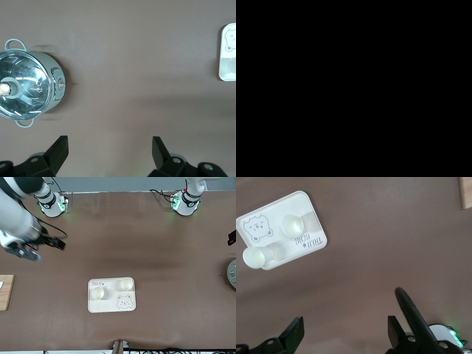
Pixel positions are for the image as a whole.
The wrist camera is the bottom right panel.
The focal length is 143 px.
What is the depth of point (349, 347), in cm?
72.5
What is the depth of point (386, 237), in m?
0.56
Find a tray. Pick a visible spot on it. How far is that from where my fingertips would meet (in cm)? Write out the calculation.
Where the fingertips would meet: pixel (345, 318), depth ≈ 16.4 cm
Tray: pixel (306, 207), depth ≈ 52.8 cm
Ahead = object depth − fingertip depth = 52.8 − 16.4 = 36.4 cm
Right of the fingertips ≈ -16.9 cm
Down from the fingertips ≈ -28.0 cm
Straight-line distance = √(ahead² + right² + down²) = √(36.4² + (-16.9)² + (-28.0)²) = 48.9 cm
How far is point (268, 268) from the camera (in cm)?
60.2
